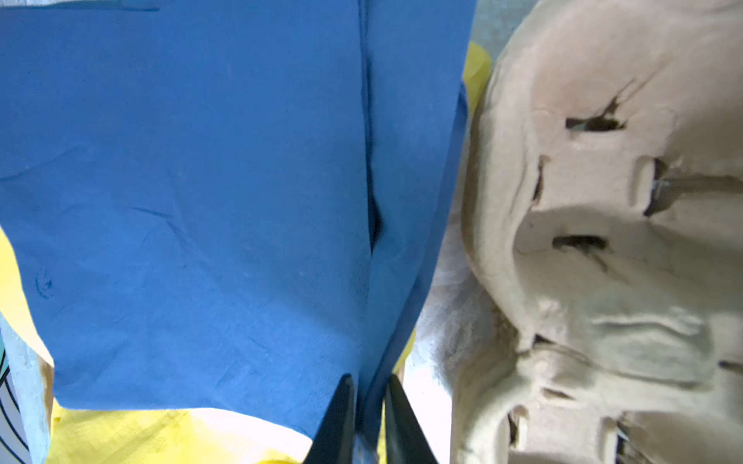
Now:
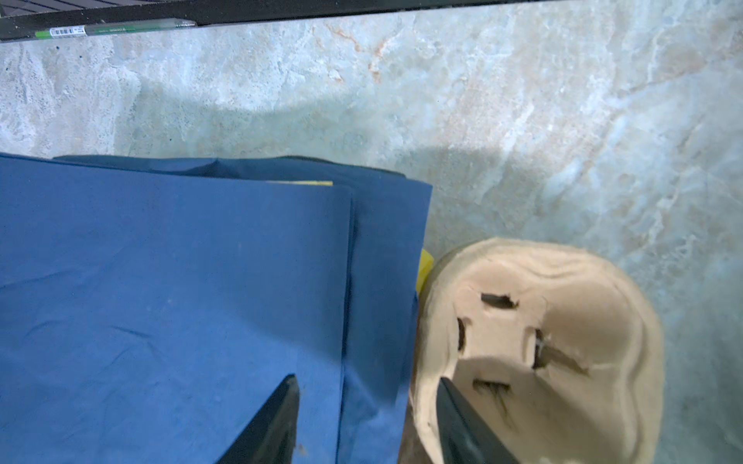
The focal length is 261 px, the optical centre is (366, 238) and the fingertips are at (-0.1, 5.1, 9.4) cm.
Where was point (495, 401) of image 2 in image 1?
[587, 258]
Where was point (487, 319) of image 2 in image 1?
[575, 153]
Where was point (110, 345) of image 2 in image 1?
[133, 227]
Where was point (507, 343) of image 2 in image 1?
[605, 184]
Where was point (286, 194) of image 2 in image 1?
out of view
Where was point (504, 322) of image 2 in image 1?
[602, 155]
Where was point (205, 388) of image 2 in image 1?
[232, 264]
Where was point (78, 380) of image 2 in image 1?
[115, 265]
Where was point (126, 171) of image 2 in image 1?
[97, 10]
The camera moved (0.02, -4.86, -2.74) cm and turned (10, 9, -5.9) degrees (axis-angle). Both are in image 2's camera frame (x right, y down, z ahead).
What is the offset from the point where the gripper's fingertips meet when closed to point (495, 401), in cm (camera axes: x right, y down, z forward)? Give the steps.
Match in image 1: (587, 258)
Lens distortion: small, but non-square pixels can throw off triangulation
Depth by eye ≈ 14.3 cm
Right of the camera ≈ 7.1 cm
Down from the camera ≈ 8.4 cm
Offset = (right, down, depth) - fingertips = (7.1, 8.4, 14.3) - (-0.1, 5.1, 9.4) = (7.2, 3.3, 4.9) cm
Would the fingertips close on that exact spot? no
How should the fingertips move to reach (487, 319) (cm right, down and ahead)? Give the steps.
Match in image 1: (575, 153)
Lens distortion: small, but non-square pixels can throw off triangulation
Depth by eye ≈ 15.4 cm
Right of the camera ≈ 7.2 cm
Down from the camera ≈ 4.5 cm
Offset = (right, down, depth) - fingertips = (7.2, 4.5, 15.4) - (-0.1, 5.1, 9.4) = (7.3, -0.6, 6.0) cm
Would the fingertips close on that exact spot? no
